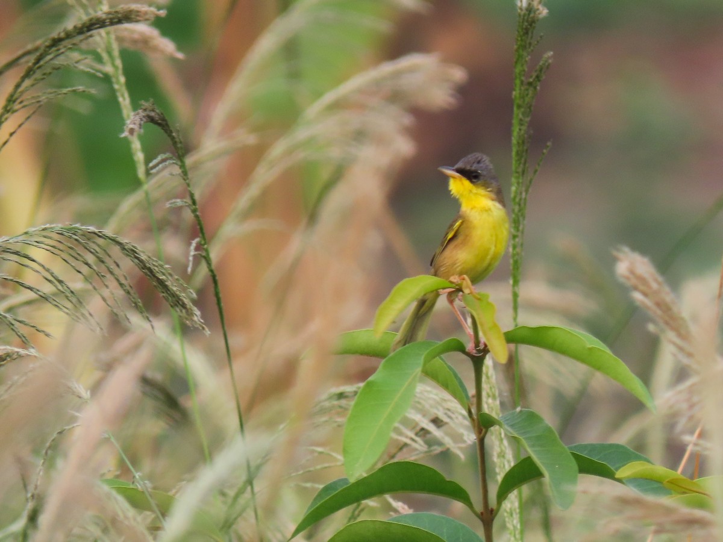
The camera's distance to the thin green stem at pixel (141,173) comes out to 700 mm.
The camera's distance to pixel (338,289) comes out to 471 mm.
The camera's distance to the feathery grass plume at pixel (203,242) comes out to 591 mm.
